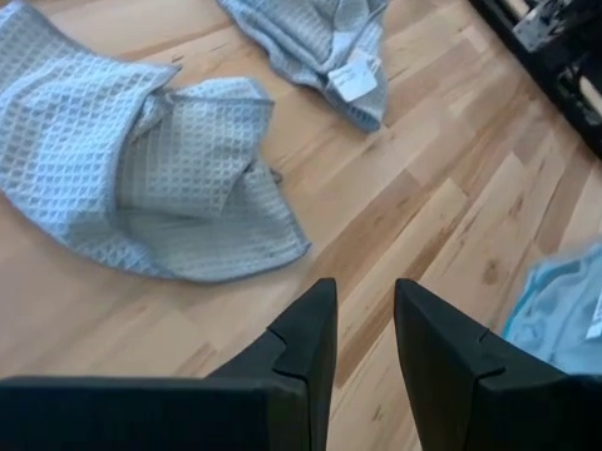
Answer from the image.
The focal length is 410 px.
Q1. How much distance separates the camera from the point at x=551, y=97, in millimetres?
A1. 659

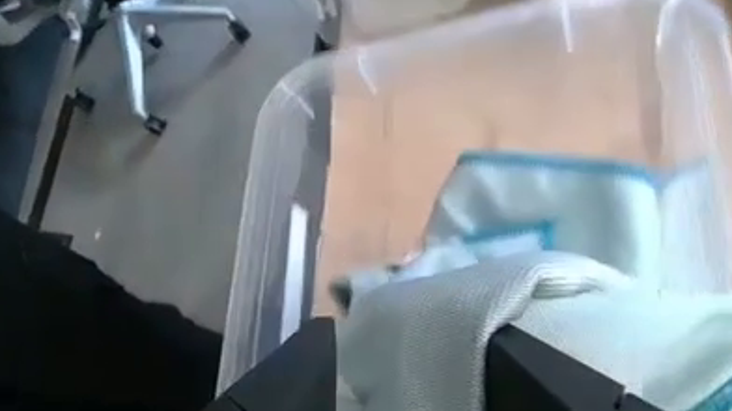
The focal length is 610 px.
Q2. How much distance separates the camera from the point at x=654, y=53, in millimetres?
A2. 234

